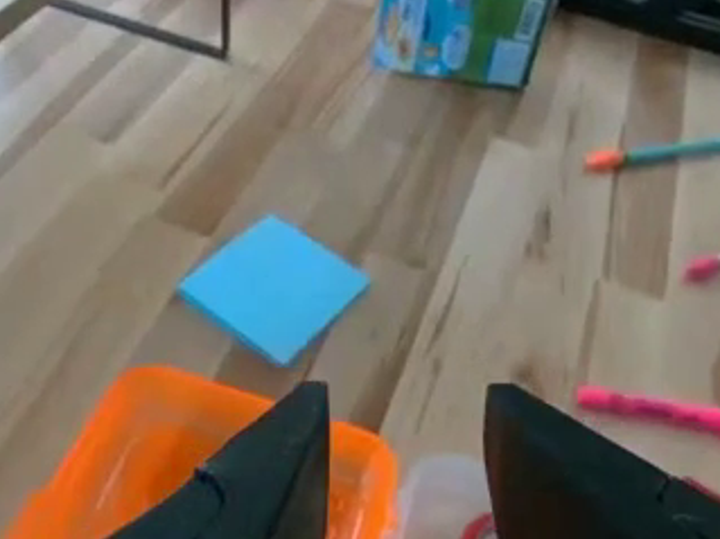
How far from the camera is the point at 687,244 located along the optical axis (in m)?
0.482

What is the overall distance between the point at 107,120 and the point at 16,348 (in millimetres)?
185

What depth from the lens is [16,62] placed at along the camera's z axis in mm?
519

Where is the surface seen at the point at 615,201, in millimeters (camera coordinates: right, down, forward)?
(173, -46, 501)

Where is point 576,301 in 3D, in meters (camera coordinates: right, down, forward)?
(0.129, 0.019, 0.438)

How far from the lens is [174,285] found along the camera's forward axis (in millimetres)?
408

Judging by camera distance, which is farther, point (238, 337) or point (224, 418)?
point (238, 337)

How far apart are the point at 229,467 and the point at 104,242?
0.374 m

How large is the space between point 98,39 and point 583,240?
38.1 centimetres

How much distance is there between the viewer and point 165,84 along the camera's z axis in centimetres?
52.4

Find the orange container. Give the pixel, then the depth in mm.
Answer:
[156,472], 333 mm

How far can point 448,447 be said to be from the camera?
365 mm

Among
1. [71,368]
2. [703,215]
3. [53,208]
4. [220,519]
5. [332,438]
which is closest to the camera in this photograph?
[220,519]

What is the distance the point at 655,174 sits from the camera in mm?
526

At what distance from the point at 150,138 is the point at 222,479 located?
44.3 cm

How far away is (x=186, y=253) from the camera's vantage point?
424 millimetres

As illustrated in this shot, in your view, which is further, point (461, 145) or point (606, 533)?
point (461, 145)

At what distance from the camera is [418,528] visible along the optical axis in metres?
0.335
